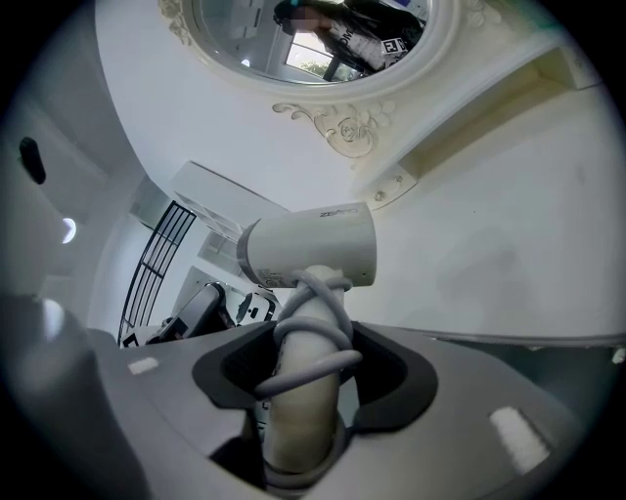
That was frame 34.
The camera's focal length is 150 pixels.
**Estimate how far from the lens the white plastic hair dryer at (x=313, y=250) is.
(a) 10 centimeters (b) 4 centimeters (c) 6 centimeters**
a

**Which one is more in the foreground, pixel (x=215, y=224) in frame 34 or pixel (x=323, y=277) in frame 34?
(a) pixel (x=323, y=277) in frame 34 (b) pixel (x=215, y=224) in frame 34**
a

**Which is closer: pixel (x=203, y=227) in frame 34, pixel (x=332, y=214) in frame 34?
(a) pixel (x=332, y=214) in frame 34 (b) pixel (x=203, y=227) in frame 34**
a

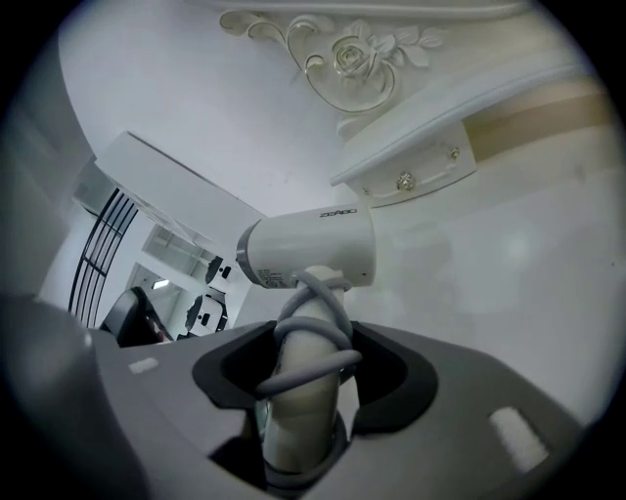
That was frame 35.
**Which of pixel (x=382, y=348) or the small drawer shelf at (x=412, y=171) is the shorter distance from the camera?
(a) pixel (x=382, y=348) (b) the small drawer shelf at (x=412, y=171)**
a

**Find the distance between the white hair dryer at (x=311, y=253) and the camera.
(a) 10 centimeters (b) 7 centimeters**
a

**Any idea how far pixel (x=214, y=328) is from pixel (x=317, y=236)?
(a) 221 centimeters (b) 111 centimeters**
a

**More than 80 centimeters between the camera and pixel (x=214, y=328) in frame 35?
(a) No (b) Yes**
b

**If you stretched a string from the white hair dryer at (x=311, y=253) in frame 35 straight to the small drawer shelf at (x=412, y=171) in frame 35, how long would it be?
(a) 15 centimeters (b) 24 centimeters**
a

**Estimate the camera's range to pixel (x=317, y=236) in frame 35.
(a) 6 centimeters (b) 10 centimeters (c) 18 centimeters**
b

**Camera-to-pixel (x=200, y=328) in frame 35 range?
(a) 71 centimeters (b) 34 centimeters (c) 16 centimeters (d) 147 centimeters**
d

